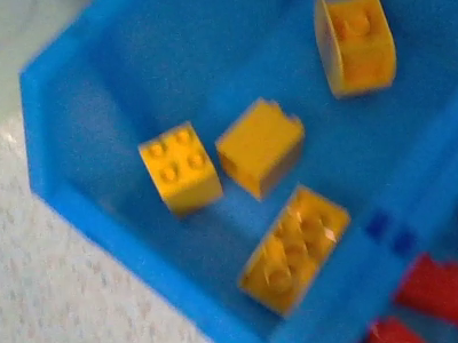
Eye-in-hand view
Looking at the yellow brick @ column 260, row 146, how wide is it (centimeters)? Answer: I'd say 4.7 cm.
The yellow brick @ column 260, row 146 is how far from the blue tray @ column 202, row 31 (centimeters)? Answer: Close to 6.9 cm.
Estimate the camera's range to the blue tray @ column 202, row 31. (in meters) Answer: 0.241 m from the camera.
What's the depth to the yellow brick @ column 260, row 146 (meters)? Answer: 0.246 m.
